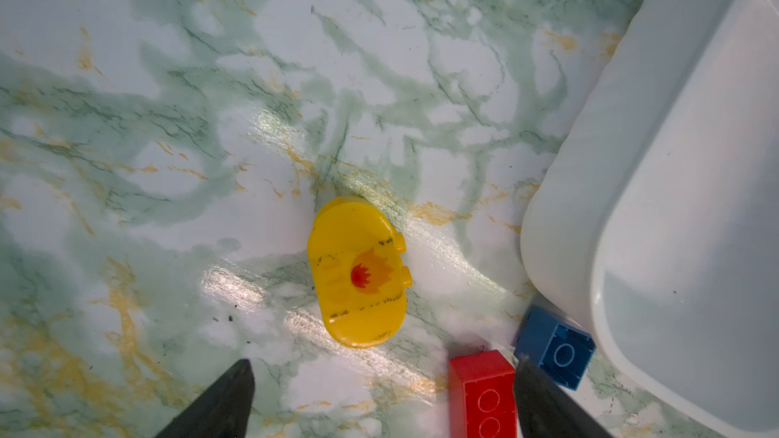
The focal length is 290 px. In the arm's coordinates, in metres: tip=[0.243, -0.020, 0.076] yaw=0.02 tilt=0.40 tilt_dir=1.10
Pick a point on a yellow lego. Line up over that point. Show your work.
Yellow lego: pixel (356, 247)
Spot straight below the gripper: (360, 316)
Offset right in the picture ≈ -0.001 m
Offset up in the picture ≈ 0.031 m
Picture right, in the arm's axes = (cos(yaw), sin(yaw)) = (cos(0.02), sin(0.02)) = (1.000, 0.020)
Picture up, in the arm's axes = (-sin(yaw), cos(yaw)) = (-0.020, 1.000)
Move = offset right × picture right + offset up × picture up = -0.001 × (1.000, 0.020) + 0.031 × (-0.020, 1.000) = (-0.002, 0.031) m
Target = tip + move = (0.243, -0.020) + (-0.002, 0.031) = (0.241, 0.011) m
Distance to move = √((-0.002)² + 0.031²) = 0.031 m
Lined up before the move (within 0.02 m)? 0.031 ≥ 0.02, so no
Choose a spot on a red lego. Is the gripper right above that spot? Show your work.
Red lego: pixel (483, 407)
Spot straight below the gripper: (360, 316)
Offset right in the picture ≈ 0.070 m
Offset up in the picture ≈ -0.059 m
Picture right, in the arm's axes = (cos(yaw), sin(yaw)) = (cos(0.02), sin(0.02)) = (1.000, 0.020)
Picture up, in the arm's axes = (-sin(yaw), cos(yaw)) = (-0.020, 1.000)
Move = offset right × picture right + offset up × picture up = 0.070 × (1.000, 0.020) + (-0.059) × (-0.020, 1.000) = (0.071, -0.058) m
Target = tip + move = (0.243, -0.020) + (0.071, -0.058) = (0.314, -0.078) m
Distance to move = √(0.071² + (-0.058)²) = 0.092 m
Lined up (within 0.02 m)? 0.092 ≥ 0.02, so no
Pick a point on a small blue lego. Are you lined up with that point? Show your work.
Small blue lego: pixel (558, 346)
Spot straight below the gripper: (360, 316)
Offset right in the picture ≈ 0.114 m
Offset up in the picture ≈ -0.030 m
Picture right, in the arm's axes = (cos(yaw), sin(yaw)) = (cos(0.02), sin(0.02)) = (1.000, 0.020)
Picture up, in the arm's axes = (-sin(yaw), cos(yaw)) = (-0.020, 1.000)
Move = offset right × picture right + offset up × picture up = 0.114 × (1.000, 0.020) + (-0.030) × (-0.020, 1.000) = (0.115, -0.028) m
Target = tip + move = (0.243, -0.020) + (0.115, -0.028) = (0.358, -0.048) m
Distance to move = √(0.115² + (-0.028)²) = 0.118 m
Lined up (within 0.02 m)? 0.118 ≥ 0.02, so no
